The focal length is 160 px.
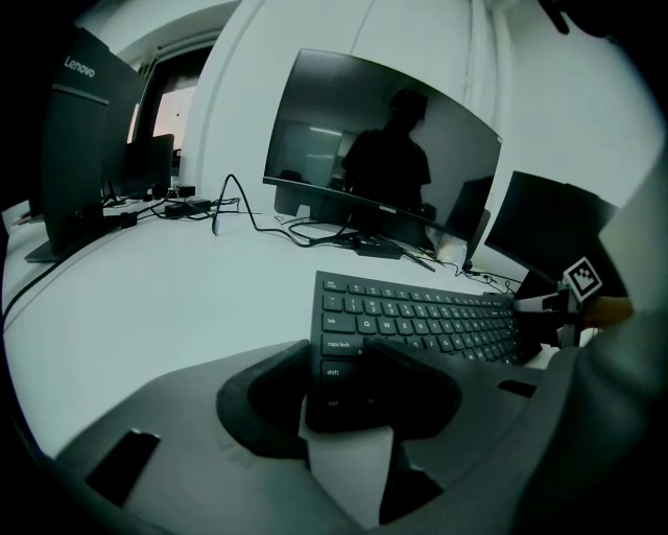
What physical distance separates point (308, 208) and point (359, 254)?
225mm

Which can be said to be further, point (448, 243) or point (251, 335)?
point (448, 243)

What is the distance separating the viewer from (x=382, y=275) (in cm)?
28.7

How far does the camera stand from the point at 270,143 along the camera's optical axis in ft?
0.944

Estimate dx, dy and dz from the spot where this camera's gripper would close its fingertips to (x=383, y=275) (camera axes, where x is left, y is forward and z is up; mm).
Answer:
(-79, 178, 36)

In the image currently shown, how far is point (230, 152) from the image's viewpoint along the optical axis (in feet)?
1.424

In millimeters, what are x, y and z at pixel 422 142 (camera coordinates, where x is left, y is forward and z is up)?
(-205, 296, 299)

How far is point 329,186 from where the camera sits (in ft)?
1.118

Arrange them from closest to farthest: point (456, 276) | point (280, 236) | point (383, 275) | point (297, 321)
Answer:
point (297, 321), point (383, 275), point (280, 236), point (456, 276)

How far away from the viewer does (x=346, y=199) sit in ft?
1.167

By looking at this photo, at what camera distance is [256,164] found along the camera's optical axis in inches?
18.31

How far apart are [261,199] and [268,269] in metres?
0.421

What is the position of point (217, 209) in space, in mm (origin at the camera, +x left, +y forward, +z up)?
(221, 241, 105)

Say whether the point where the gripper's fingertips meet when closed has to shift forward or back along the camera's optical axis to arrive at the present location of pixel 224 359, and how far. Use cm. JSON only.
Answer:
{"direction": "back", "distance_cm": 5.6}

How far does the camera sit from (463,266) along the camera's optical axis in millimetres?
498

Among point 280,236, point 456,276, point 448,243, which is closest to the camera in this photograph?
point 280,236

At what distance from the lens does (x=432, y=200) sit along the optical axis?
359 millimetres

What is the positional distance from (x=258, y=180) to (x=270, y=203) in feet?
0.319

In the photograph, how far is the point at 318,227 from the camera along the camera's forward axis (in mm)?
448

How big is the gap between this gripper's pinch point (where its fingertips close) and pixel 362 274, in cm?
17.0

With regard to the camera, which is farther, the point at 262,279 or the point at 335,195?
the point at 335,195

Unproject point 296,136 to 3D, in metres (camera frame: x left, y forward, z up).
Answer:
(0.090, 0.286, 0.288)

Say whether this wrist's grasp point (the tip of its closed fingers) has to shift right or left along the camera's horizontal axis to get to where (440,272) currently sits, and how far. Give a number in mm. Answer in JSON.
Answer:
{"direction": "right", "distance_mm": 284}

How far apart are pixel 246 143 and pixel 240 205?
231 millimetres

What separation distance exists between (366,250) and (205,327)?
1.023 ft

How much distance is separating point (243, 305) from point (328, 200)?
38.4cm

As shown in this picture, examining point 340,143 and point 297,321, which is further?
point 340,143
